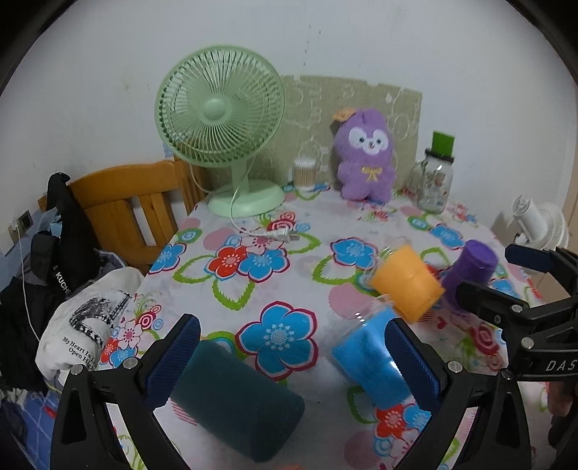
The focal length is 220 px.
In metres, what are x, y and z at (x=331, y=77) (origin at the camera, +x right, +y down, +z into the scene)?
(0.094, -0.409, 0.394)

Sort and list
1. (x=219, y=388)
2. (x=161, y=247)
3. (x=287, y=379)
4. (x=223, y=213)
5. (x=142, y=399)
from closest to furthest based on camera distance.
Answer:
(x=142, y=399), (x=219, y=388), (x=287, y=379), (x=223, y=213), (x=161, y=247)

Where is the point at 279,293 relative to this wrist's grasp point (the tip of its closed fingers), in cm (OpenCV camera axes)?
(-1.4, 1.5, 14.0)

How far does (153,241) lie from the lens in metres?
0.665

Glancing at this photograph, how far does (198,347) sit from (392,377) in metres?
0.148

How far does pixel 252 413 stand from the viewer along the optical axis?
4.51 inches

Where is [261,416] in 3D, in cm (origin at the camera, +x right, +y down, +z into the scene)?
(-1.9, 10.5, 11.3)

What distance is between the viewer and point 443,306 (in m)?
0.233

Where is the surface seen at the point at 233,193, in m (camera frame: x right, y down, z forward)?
(-0.125, -0.129, 0.464)

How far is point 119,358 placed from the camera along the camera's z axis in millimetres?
181

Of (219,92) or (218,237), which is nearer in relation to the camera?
(219,92)

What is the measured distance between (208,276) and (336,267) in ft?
0.587

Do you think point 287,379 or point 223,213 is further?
point 223,213

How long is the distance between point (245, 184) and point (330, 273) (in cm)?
28.2

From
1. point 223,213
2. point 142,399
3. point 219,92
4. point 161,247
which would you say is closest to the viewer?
point 142,399

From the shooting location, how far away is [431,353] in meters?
0.072

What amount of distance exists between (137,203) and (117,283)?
10.93 inches

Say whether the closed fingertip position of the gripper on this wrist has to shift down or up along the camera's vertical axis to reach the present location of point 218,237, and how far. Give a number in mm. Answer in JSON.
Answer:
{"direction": "up", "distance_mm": 60}

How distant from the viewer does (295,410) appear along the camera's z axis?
0.121 meters

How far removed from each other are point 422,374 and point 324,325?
168 mm

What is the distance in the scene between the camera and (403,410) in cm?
14.4

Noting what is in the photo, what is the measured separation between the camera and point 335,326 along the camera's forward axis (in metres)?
0.228

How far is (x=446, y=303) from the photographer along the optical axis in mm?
236

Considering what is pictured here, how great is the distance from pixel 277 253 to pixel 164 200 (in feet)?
1.441

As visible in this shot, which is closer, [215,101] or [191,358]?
[191,358]

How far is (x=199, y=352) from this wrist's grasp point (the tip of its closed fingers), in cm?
8.3

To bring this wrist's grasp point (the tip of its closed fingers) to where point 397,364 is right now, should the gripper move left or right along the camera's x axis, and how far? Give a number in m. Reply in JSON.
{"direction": "right", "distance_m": 0.052}
